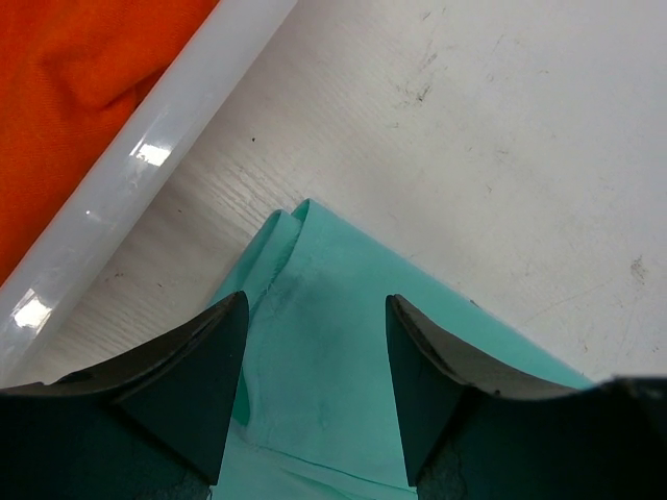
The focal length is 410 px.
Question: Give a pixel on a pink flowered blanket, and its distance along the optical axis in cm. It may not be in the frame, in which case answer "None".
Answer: None

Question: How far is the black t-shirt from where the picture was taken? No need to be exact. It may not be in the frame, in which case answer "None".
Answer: None

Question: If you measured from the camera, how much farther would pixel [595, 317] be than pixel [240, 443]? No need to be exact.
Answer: 7 centimeters

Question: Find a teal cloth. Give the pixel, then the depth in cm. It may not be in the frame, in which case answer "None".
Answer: [334, 345], 21 centimeters

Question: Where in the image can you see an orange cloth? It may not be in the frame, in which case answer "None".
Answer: [73, 94]

